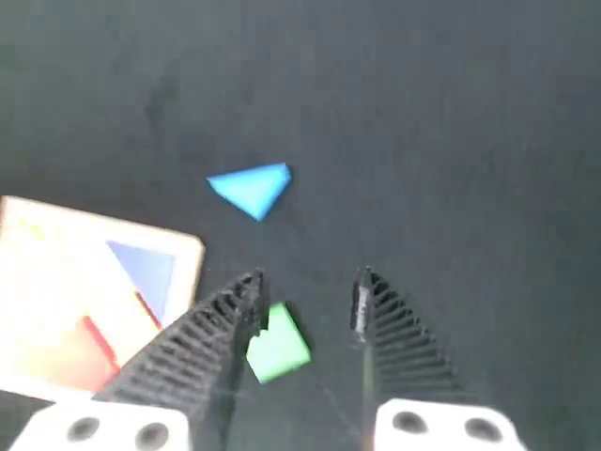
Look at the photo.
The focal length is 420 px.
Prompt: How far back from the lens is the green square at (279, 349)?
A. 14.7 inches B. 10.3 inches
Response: B

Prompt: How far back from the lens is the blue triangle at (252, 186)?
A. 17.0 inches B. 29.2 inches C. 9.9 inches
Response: C

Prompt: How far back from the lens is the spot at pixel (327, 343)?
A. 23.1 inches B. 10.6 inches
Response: B

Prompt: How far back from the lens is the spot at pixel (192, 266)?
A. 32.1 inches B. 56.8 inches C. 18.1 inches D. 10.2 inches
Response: D

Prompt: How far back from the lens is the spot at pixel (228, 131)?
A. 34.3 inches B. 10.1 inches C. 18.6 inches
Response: B

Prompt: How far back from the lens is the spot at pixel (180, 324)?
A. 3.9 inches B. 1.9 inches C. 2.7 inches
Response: A

